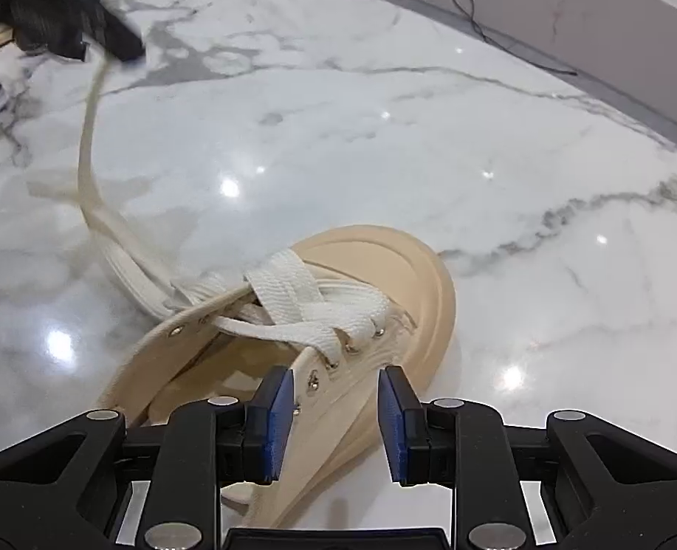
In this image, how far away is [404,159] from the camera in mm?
411

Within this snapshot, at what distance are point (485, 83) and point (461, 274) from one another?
247mm

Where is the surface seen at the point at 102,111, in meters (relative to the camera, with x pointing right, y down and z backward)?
(-0.204, -0.139, -0.431)

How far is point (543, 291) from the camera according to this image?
1.102ft

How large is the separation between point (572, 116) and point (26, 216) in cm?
47.2

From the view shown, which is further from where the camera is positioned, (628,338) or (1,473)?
(628,338)

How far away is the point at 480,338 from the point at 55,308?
0.253 m

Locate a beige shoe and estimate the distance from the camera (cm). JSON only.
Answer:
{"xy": [341, 296], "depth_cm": 22.9}

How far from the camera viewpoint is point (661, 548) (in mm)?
48

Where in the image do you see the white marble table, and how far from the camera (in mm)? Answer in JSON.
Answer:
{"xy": [562, 207], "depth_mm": 389}

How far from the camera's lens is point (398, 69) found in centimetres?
49.8

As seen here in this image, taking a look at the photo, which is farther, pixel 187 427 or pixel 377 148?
pixel 377 148

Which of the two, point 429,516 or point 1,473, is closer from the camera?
point 1,473

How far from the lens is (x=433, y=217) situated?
372mm

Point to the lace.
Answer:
(86,163)

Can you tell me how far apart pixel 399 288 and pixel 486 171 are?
19.7 centimetres

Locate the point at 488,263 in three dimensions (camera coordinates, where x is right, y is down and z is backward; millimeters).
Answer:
(97, -7, -349)

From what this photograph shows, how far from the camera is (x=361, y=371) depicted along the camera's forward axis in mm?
215

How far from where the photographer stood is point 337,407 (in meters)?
0.209

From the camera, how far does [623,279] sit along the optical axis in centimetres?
34.7
